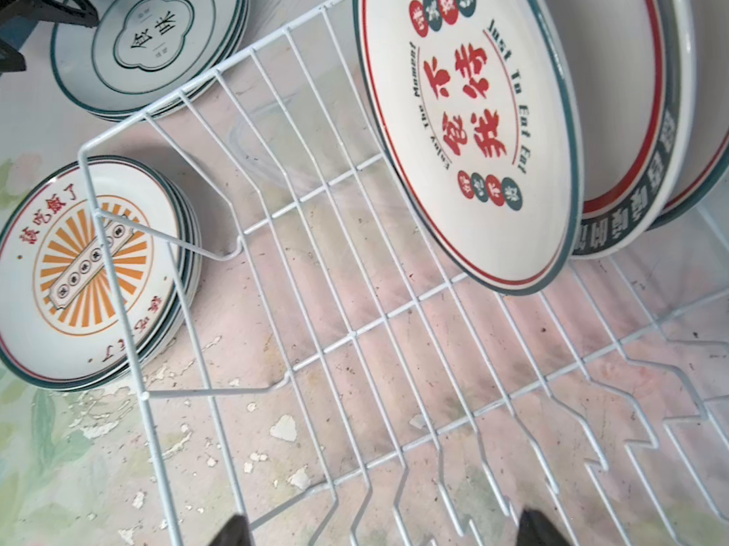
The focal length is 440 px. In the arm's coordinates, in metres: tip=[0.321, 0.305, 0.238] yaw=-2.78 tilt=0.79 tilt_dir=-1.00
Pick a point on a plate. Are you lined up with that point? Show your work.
Plate: pixel (462, 56)
Going straight down, the gripper lands at: (440, 464)
Offset right in the image ≈ 0.029 m
Offset up in the image ≈ 0.194 m
Image right, in the arm's axes = (cos(yaw), sin(yaw)) = (cos(-2.78), sin(-2.78)) = (-0.935, -0.354)
Image up, in the arm's axes = (-sin(yaw), cos(yaw)) = (0.354, -0.935)
Move = offset right × image right + offset up × image up = 0.029 × (-0.935, -0.354) + 0.194 × (0.354, -0.935) = (0.042, -0.192) m
Target = tip + move = (0.321, 0.305) + (0.042, -0.192) = (0.363, 0.113) m
Length of the move = √(0.042² + (-0.192)²) = 0.197 m
Lined up (within 0.02 m)? 0.197 ≥ 0.02, so no
